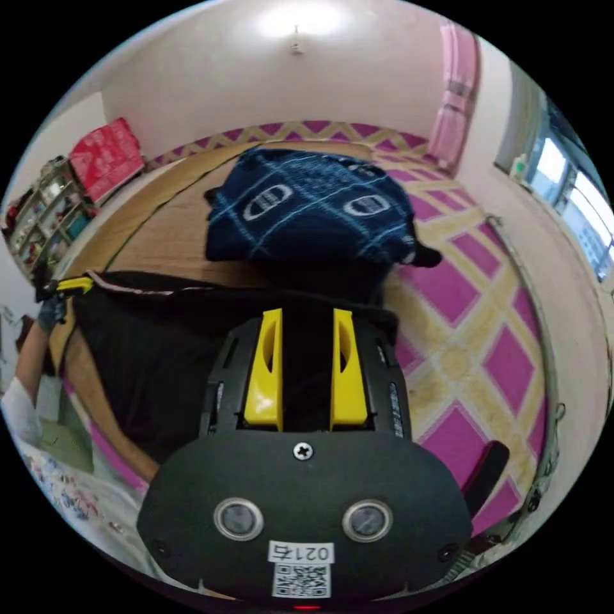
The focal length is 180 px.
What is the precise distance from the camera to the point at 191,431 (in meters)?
0.20

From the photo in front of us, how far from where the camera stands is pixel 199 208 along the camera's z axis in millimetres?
519

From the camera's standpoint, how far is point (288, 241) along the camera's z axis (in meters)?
0.23

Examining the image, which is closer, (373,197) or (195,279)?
(373,197)

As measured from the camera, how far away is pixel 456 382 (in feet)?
0.77

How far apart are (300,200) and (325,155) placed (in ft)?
0.50

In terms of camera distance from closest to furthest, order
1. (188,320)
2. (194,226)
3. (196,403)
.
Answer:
(196,403), (188,320), (194,226)

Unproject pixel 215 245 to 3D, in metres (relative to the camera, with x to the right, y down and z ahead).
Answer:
(-0.154, -0.109, 0.263)

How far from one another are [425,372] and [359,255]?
0.22 meters

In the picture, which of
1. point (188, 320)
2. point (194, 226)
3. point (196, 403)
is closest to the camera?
point (196, 403)

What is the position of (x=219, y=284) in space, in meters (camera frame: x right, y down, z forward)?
(-0.177, -0.054, 0.330)

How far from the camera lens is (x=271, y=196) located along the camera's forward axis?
0.819 ft

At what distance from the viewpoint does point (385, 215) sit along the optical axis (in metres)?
0.23

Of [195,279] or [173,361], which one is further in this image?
[195,279]

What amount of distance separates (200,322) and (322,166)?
35.4cm

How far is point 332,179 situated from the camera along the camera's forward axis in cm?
25.8

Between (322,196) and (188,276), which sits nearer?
(322,196)

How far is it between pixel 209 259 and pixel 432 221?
0.64 metres

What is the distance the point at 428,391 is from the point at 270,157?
51.3cm

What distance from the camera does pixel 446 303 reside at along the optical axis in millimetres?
312

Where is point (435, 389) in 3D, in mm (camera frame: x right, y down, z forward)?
(206, 127, 235)

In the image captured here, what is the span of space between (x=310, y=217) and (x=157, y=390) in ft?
1.21

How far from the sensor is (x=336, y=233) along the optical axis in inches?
8.63
